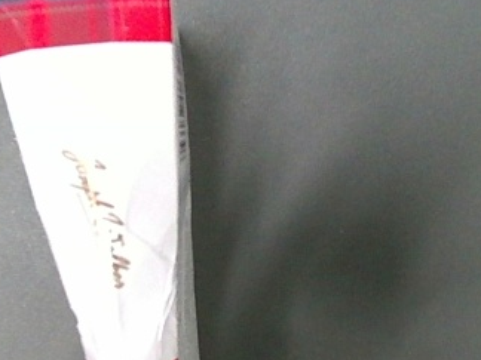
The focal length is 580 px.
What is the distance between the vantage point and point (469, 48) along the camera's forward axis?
0.235 m

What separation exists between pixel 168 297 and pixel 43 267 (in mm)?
121

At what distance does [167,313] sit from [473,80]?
0.553 feet

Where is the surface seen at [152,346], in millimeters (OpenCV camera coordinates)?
(-20, 37, 126)

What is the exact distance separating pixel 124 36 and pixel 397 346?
182 millimetres

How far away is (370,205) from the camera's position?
238 millimetres

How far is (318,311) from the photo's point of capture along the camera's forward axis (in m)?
0.241

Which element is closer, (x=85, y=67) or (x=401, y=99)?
(x=85, y=67)

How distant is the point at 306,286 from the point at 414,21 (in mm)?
114

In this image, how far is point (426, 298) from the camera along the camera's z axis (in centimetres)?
24.3

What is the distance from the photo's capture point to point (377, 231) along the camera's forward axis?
9.41 inches

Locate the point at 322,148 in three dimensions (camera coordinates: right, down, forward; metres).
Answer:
(0.033, -0.012, 0.235)

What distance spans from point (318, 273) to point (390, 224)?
36mm

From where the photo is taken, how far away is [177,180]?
13.3cm

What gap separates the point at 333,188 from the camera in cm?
23.7

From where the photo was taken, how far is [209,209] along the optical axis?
0.769 feet

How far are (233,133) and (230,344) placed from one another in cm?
8.8

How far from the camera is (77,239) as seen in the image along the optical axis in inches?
4.92

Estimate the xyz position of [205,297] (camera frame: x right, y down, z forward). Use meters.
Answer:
(-0.015, 0.049, 0.237)

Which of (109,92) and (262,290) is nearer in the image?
(109,92)

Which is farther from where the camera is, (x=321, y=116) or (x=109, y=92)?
(x=321, y=116)
